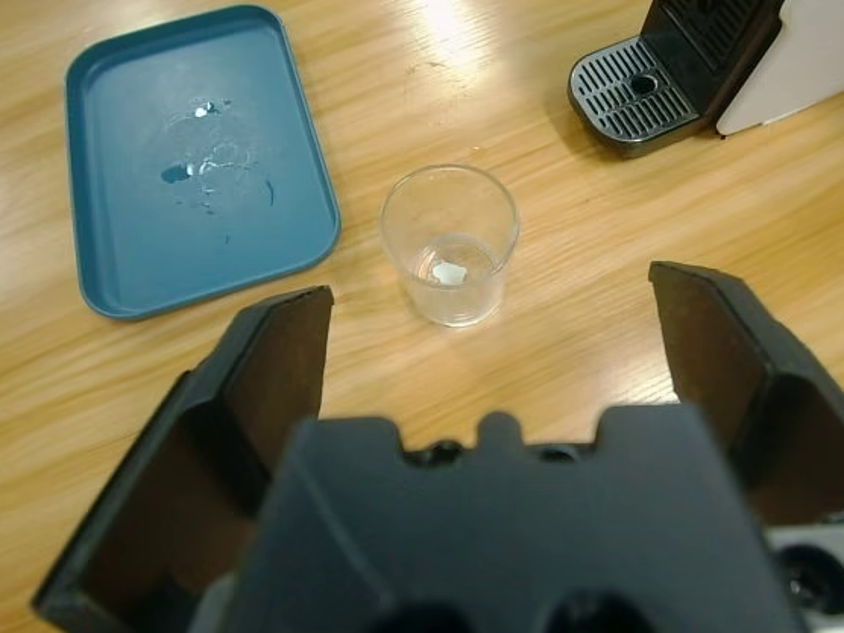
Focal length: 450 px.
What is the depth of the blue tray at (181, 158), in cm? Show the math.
Actual span: about 17.2 cm
Edge pixels: (72, 194), (312, 122)
Span in the image = sqrt((312 - 72)^2 + (194 - 122)^2) = 251 px
Distance from the camera = focal length * actual span / span in the image = 450 * 17.2 / 251 = 30.8 cm
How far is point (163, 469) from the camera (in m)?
0.066
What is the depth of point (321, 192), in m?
0.322
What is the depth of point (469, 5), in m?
0.378
